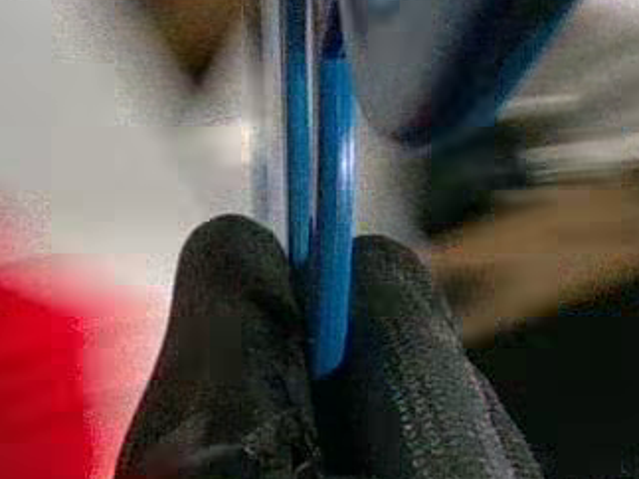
### what's the real distance the spot at 145,424 to the spot at 372,472
I need it in inches.
~0.7 inches.

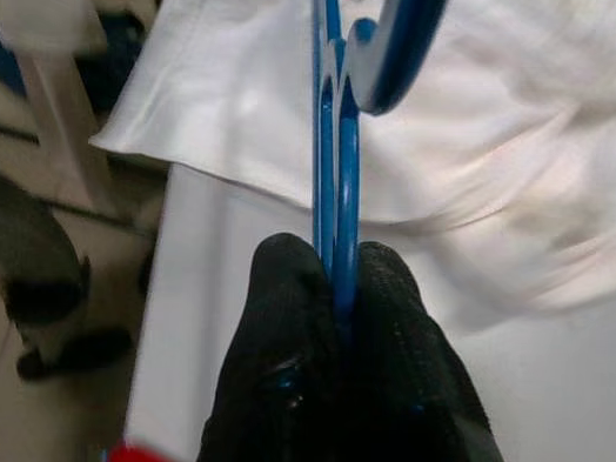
### what's the real distance the spot at 219,79 to the spot at 156,422
I need it in inches.
~6.9 inches.

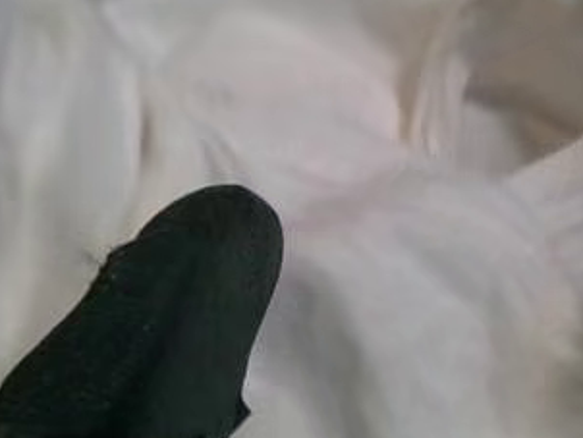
### what's the real distance the spot at 244,332 to the white shirt @ 381,288
I need it in inches.
~1.3 inches.

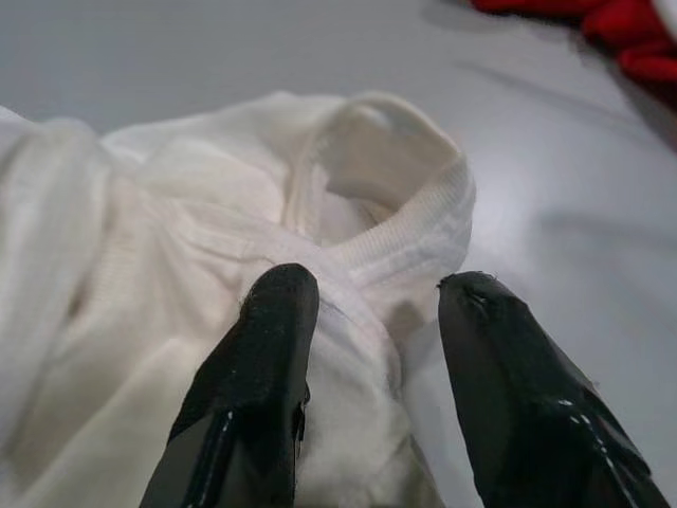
### what's the real distance the white shirt @ 213,255 to the spot at 446,36
I need it in inches.
~8.5 inches.

